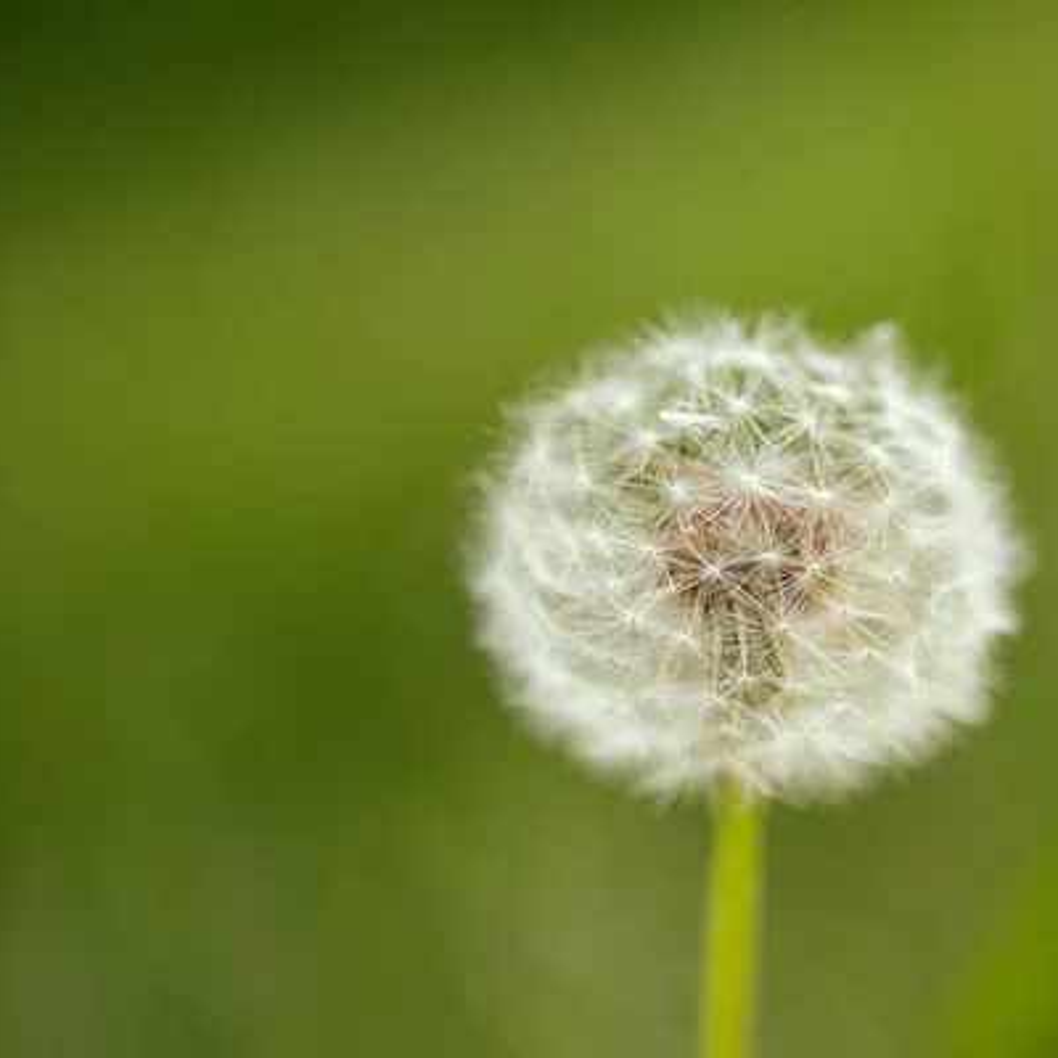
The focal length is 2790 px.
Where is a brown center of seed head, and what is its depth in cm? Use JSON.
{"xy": [749, 556], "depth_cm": 20.7}
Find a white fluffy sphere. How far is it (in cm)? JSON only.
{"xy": [744, 562], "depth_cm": 20.6}
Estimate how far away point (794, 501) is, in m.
0.211
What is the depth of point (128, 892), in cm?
26.6
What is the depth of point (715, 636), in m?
0.207
